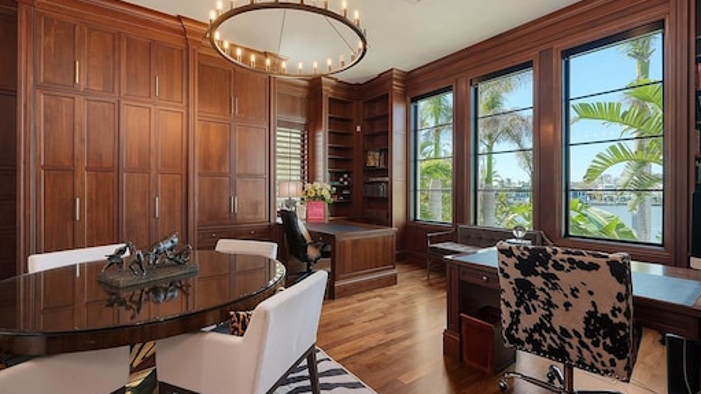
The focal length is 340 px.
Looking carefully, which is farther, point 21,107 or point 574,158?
point 574,158

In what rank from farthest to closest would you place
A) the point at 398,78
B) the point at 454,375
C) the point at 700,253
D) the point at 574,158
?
the point at 398,78 > the point at 574,158 > the point at 454,375 > the point at 700,253

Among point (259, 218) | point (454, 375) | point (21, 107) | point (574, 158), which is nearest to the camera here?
point (454, 375)

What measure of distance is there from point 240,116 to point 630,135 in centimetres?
445

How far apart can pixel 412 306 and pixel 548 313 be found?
200 centimetres

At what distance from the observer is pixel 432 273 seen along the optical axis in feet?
16.7

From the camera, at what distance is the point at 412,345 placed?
9.12 feet

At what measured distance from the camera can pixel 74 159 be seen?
3330 mm

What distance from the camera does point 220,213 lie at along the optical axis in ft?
14.1

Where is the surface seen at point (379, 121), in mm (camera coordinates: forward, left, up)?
(6324, -533, 1419)

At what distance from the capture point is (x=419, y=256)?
18.7ft

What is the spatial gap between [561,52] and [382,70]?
2636 millimetres

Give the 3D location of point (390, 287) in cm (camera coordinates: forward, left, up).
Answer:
(436, -50, -115)

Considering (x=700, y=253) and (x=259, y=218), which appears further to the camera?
(x=259, y=218)

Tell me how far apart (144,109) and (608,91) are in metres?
5.05

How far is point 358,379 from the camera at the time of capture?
89.5 inches

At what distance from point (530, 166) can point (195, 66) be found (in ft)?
14.2

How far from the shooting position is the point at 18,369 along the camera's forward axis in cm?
115

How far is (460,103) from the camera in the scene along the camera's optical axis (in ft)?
16.3

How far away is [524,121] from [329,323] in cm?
344

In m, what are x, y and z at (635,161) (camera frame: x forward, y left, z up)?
(3.48, -2.88, 0.36)

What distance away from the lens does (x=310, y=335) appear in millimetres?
1762
